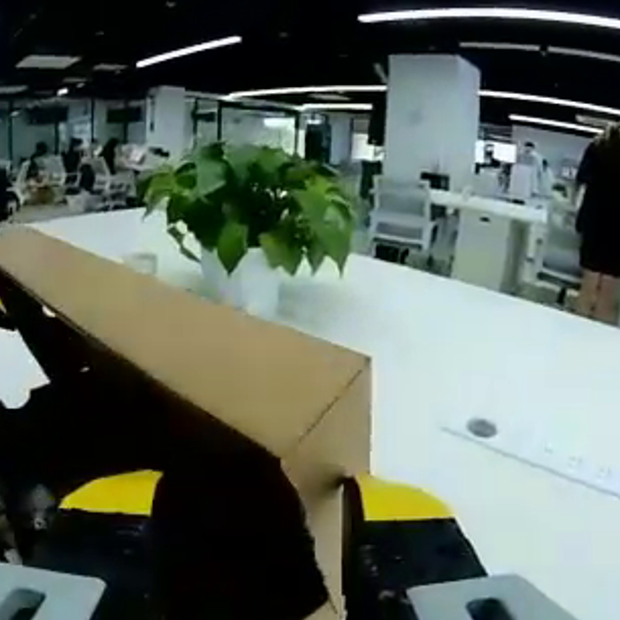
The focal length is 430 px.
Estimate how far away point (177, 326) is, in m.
0.150
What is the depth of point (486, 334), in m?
0.697
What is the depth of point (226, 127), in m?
5.923
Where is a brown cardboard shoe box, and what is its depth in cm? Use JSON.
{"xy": [249, 381], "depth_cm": 12.0}
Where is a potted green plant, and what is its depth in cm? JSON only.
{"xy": [263, 210], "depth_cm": 65.7}
